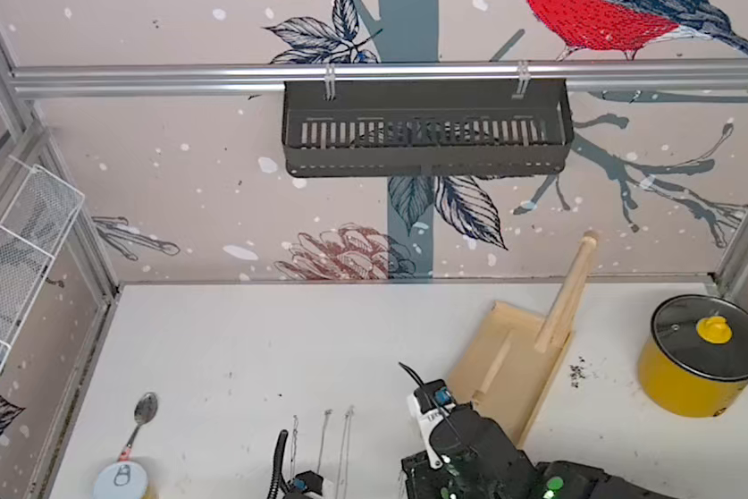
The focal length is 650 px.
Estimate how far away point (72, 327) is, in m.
1.19
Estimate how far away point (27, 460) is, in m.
1.03
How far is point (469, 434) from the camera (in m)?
0.61
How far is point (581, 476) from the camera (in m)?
0.60
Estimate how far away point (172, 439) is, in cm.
103.9
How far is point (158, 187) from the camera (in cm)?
111.2
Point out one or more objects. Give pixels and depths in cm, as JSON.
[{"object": "yellow can with white lid", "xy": [121, 490], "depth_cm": 90.7}, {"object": "yellow pot with black lid", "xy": [701, 351], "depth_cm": 97.1}, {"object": "black hanging wire basket", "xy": [365, 126], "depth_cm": 95.2}, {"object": "metal spoon", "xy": [146, 407], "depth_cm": 104.0}]
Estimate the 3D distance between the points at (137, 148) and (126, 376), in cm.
38.0
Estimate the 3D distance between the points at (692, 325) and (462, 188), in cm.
43.4
